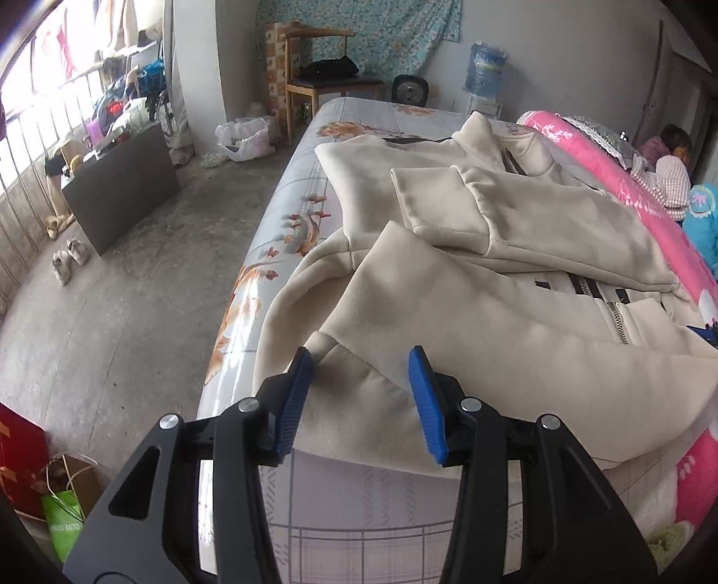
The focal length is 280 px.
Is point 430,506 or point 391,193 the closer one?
point 430,506

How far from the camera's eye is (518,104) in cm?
152.6

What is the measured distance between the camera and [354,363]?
12.9 centimetres

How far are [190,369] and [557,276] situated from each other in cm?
77.9

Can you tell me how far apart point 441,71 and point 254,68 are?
1.272 metres

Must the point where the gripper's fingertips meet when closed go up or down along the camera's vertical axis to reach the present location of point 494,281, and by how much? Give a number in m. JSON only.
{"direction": "up", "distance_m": 0.039}

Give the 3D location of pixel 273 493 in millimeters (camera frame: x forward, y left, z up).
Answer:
(101, 42, -100)

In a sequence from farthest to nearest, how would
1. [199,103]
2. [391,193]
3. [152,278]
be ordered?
[199,103] → [152,278] → [391,193]

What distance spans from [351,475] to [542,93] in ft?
8.196

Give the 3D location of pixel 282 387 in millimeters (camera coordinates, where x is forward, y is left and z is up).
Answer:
(88, 27, -35)

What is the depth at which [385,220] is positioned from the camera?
0.213 metres

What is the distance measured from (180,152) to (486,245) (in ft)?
5.982

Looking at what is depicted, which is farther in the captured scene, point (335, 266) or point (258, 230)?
point (258, 230)

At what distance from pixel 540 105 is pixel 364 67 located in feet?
4.609

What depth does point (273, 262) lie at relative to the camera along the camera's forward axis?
19.8 cm

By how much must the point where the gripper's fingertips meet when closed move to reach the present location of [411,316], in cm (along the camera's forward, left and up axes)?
(1.7, -2.8, 1.8)

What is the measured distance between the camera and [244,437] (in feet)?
0.204

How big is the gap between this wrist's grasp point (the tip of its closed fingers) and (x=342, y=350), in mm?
10

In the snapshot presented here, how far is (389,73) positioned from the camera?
1.451 meters

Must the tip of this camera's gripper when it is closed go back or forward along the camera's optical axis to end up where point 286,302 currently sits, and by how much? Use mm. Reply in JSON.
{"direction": "forward", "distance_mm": 26}

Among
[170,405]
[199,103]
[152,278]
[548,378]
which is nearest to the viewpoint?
[548,378]

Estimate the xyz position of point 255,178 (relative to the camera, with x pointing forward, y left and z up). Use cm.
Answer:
(118.9, 50.9, 52.3)

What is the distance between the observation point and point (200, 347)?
0.649 meters

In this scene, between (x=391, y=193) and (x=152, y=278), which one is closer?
(x=391, y=193)

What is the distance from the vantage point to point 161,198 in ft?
3.403

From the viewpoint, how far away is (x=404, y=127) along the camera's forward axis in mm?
425

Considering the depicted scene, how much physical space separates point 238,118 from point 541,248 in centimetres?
167.7
